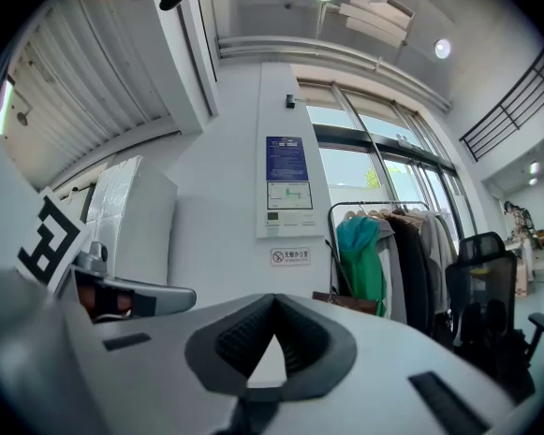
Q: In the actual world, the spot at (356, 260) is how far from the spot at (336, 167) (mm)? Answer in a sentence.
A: They're about 1164 mm apart.
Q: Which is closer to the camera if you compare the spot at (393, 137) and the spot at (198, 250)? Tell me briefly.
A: Closer: the spot at (198, 250)
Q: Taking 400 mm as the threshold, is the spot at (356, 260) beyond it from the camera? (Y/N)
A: Y
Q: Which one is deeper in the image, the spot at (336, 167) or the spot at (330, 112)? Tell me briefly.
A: the spot at (330, 112)
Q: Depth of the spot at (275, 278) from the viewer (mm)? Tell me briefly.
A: Somewhere near 789 mm.
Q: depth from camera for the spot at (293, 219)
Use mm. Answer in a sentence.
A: It's 869 mm away.
